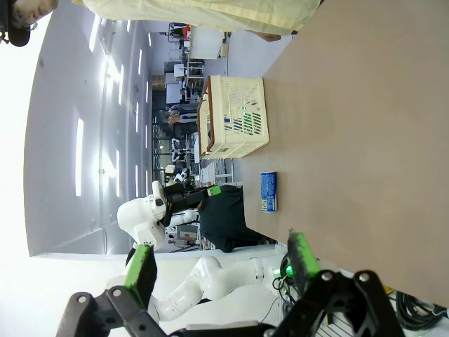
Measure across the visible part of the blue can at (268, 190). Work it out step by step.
True span ≈ 13.1 cm
Opposite edges: (268, 172), (268, 211)
Span in pixels = 211 − 172 = 39 px
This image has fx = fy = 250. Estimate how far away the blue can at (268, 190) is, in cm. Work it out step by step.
Distance = focal length × true span ÷ span in pixels = 250 × 13.1 ÷ 39 = 84.0 cm
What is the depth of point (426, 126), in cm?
27.3
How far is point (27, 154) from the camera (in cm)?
184.0
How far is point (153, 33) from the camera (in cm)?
520.9
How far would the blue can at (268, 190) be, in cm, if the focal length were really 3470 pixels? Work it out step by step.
Distance = focal length × true span ÷ span in pixels = 3470 × 13.1 ÷ 39 = 1165.6 cm
